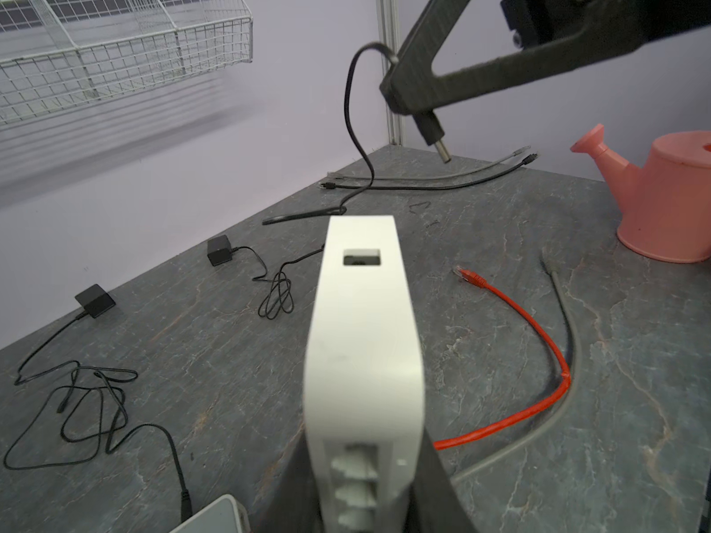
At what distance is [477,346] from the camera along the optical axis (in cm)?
32.6

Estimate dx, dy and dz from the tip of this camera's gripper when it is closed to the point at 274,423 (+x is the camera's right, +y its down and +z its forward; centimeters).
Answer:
(-8.0, 9.6, 20.6)

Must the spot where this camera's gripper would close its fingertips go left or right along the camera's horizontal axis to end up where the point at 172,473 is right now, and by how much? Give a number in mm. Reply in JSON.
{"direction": "left", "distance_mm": 171}

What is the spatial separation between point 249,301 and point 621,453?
1.412 feet

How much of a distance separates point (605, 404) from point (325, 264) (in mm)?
311

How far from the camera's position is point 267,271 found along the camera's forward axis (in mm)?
496

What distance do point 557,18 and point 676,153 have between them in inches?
13.95

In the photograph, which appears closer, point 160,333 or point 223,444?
point 223,444

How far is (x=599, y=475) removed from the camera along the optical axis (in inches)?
8.94

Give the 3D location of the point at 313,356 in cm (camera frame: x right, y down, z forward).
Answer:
(-0.8, 1.6, 5.7)

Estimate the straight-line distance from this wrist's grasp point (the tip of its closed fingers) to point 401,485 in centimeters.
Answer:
3.5

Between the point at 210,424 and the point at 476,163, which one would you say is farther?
the point at 476,163

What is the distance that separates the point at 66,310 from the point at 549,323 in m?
0.74

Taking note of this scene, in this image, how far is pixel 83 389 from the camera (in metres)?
0.38

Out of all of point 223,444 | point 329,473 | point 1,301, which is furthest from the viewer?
point 1,301

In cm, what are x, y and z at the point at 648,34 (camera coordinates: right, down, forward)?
(9.3, -6.9, 9.4)

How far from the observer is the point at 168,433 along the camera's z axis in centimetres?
31.1

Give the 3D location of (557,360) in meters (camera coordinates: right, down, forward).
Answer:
(0.201, 0.088, 0.299)

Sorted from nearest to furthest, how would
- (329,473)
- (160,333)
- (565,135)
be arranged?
1. (329,473)
2. (160,333)
3. (565,135)

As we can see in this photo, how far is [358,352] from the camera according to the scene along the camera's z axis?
0.189 ft

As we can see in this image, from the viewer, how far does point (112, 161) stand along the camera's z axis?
19.93 inches

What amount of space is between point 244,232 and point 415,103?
1.817 ft

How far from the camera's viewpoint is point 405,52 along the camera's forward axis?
109 millimetres

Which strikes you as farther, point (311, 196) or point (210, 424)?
point (311, 196)

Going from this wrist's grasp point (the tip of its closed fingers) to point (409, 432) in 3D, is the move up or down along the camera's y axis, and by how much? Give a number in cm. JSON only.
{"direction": "up", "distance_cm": 2.1}

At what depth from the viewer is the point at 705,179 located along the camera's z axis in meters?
0.31

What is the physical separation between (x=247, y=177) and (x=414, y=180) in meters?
0.37
